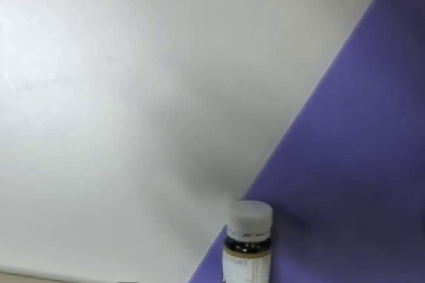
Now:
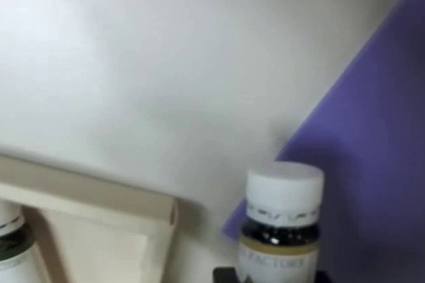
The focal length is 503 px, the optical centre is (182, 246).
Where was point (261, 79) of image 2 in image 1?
[183, 213]
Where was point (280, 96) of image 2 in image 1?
[198, 222]
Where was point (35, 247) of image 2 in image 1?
out of view
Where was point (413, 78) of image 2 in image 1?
[286, 204]
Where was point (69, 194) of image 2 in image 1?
out of view
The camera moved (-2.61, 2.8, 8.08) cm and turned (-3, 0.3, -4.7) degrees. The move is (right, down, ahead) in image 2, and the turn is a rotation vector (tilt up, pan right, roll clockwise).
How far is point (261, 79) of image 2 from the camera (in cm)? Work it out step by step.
In image 1: (183, 213)
Lens distortion: small
Without the rotation = (183, 213) rotated by (3, -0.3, 4.7) degrees = (184, 187)
Shift in y = 187 − 79 = 108 px
Pixels from centre = 187 − 246 = -59 px
Depth = (focal length × move down − pixels from centre × move ahead) ÷ shift = (503 × 2.8 − (-59) × 8.08) ÷ 108 = (1408.4 − (-476.72)) ÷ 108 = 1885.12 ÷ 108 = 17.5 cm
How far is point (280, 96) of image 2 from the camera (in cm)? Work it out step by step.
In image 1: (198, 222)
Lens distortion: small
Without the rotation = (198, 222) rotated by (3, -0.3, 4.7) degrees = (198, 197)
Shift in y = 197 − 96 = 101 px
Pixels from centre = 197 − 246 = -49 px
Depth = (focal length × move down − pixels from centre × move ahead) ÷ shift = (503 × 2.8 − (-49) × 8.08) ÷ 101 = (1408.4 − (-395.92)) ÷ 101 = 1804.32 ÷ 101 = 17.9 cm
